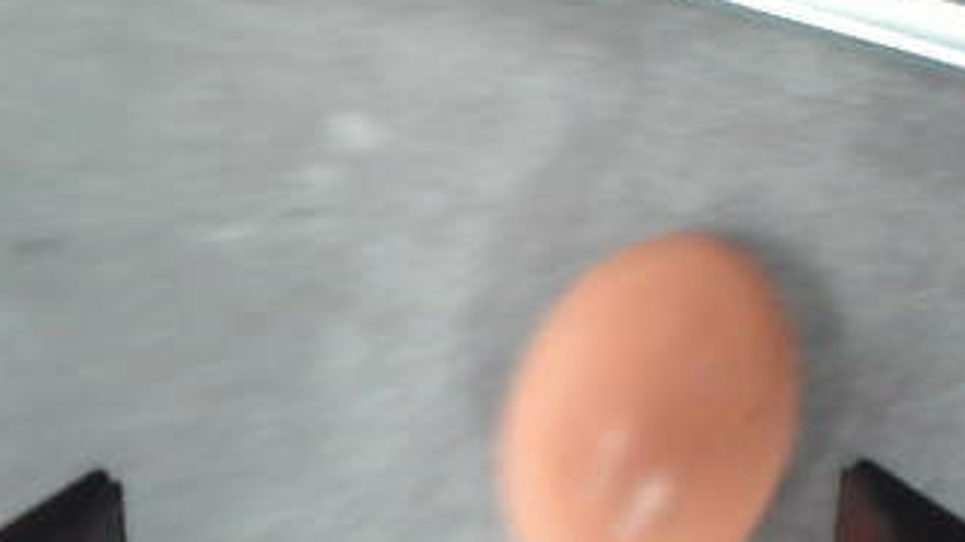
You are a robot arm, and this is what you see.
- From the wrist camera, does the egg at (654, 419) show up left or right of the gripper? Tell me briefly.
- To grasp the egg at (654, 419), the jaws have to slide right.
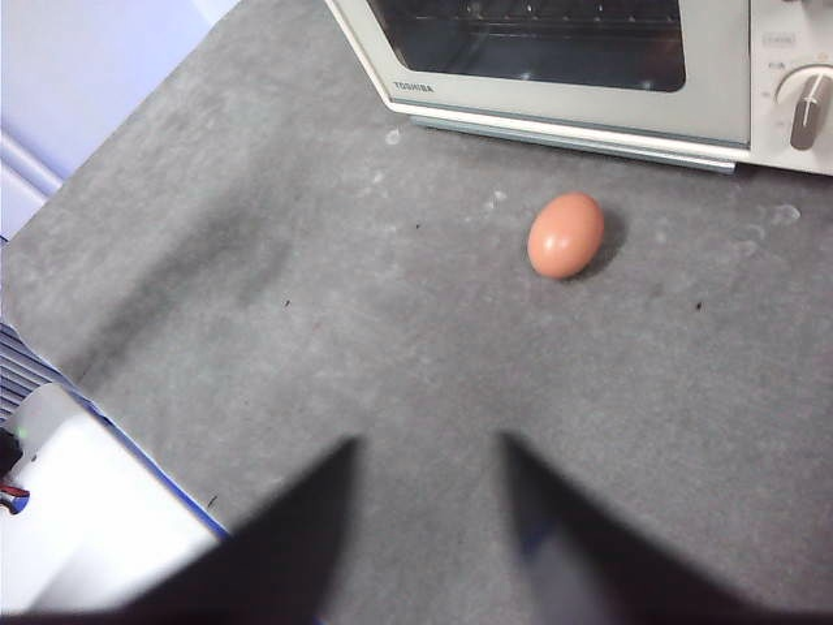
- From the wrist camera, does the egg at (565, 236) show up left or right of the gripper? Tell me briefly.
- To grasp the egg at (565, 236), the jaws have to slide right.
